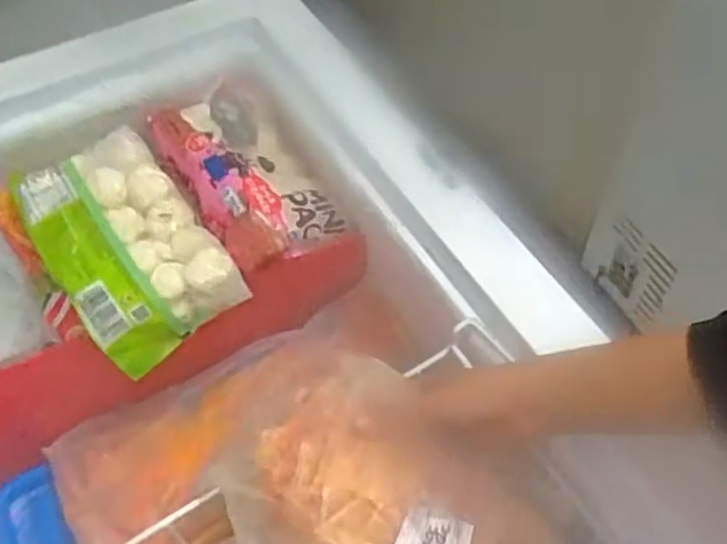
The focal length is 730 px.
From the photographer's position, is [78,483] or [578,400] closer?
[578,400]

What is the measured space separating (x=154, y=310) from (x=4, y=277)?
0.19 m

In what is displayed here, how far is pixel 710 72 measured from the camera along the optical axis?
1020 mm

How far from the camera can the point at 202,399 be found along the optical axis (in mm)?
764

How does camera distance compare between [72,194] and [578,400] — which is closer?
[578,400]

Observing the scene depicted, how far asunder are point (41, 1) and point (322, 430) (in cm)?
145.8

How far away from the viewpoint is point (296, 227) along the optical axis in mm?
708

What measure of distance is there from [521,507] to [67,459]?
1.479ft

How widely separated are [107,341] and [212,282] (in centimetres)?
9.8

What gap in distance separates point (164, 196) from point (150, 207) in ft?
0.05

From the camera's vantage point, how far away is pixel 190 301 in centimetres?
66.2

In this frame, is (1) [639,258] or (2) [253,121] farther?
(1) [639,258]

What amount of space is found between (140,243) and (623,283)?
3.256ft

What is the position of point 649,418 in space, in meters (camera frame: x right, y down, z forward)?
(0.186, 0.096, 0.459)

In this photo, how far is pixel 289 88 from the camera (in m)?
0.78

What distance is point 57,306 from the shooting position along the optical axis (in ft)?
2.30

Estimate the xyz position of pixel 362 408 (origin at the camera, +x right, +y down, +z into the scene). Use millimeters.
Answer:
(1, 94, 511)

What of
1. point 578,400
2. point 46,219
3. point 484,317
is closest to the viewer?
point 578,400

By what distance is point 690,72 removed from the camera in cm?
104.7

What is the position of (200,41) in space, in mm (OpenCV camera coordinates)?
(-170, -243, 784)

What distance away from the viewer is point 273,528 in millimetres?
487

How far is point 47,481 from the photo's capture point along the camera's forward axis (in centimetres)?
74.8

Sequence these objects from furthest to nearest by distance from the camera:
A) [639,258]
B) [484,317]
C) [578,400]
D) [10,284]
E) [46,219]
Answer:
[639,258]
[10,284]
[46,219]
[484,317]
[578,400]
